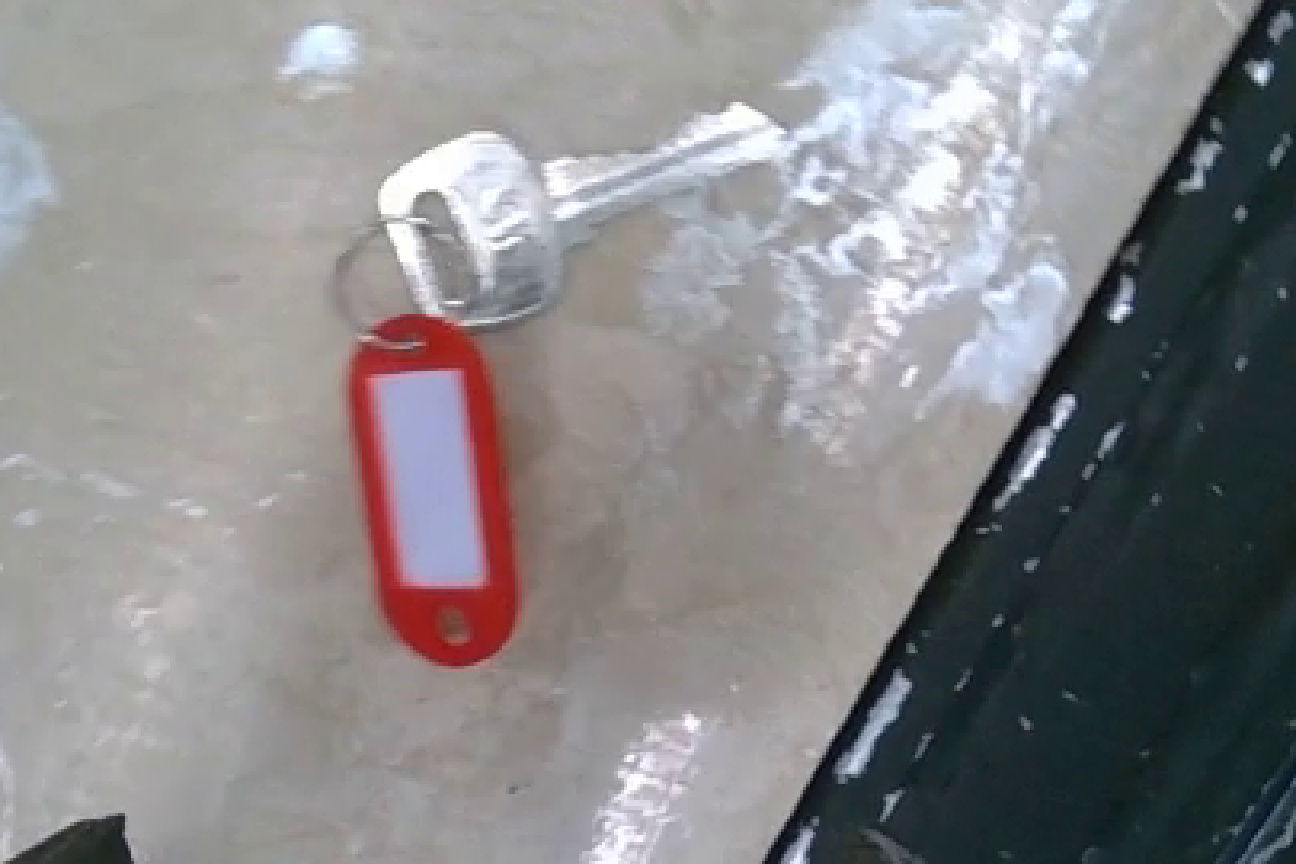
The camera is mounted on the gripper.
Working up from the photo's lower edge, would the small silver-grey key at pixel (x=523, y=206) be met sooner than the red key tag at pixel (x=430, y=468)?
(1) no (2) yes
1
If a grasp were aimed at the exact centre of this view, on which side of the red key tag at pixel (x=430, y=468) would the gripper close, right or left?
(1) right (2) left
1
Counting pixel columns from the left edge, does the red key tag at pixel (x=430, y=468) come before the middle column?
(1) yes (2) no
1
